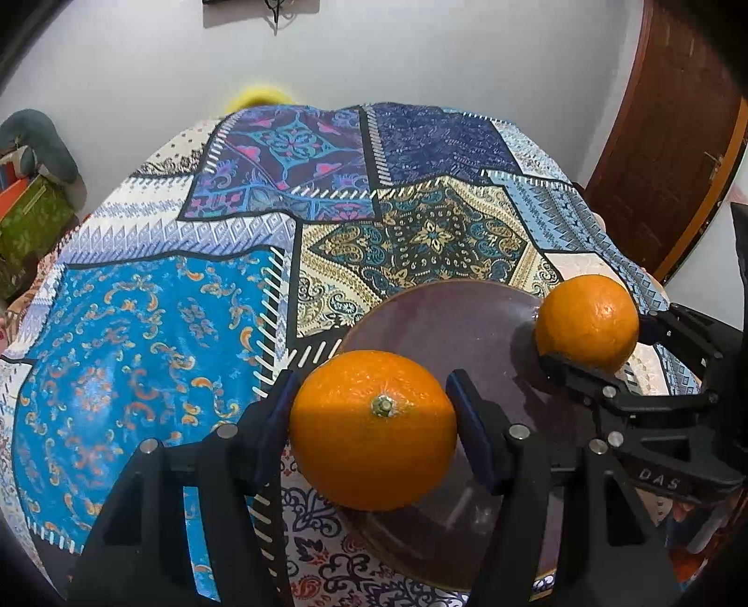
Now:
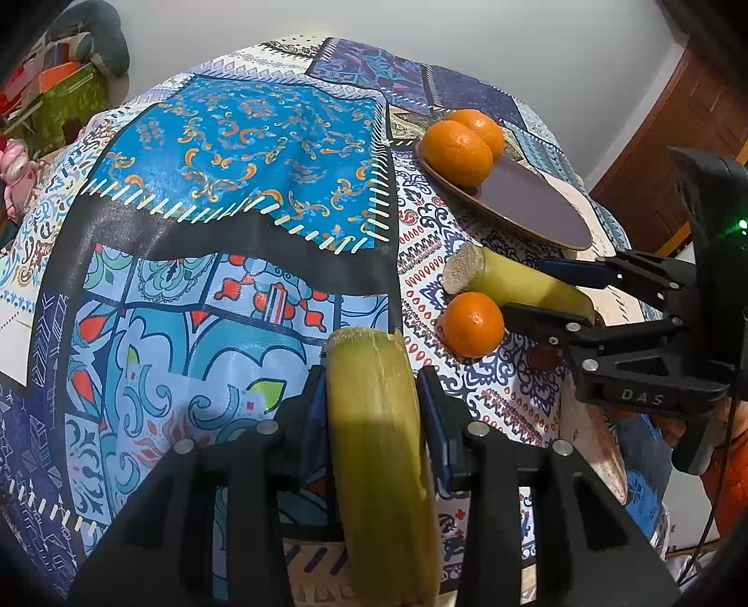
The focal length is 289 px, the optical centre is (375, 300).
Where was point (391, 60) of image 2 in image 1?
[314, 121]
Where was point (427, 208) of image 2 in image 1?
[333, 561]
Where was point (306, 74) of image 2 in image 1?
[180, 216]
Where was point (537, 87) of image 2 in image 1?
[512, 81]
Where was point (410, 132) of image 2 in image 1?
[329, 301]
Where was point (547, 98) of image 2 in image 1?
[525, 91]
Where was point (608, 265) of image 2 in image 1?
moved
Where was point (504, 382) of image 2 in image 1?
out of view
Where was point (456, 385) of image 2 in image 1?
out of view
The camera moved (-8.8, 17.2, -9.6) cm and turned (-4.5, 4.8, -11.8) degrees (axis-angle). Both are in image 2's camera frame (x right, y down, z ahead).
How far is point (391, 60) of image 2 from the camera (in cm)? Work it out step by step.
Match in image 1: (314, 121)
Lens distortion: too large to triangulate
Depth ~ 41.0 cm
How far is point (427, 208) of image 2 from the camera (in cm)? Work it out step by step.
Match in image 1: (333, 561)
Lens distortion: too large to triangulate
Depth ~ 19.4 cm
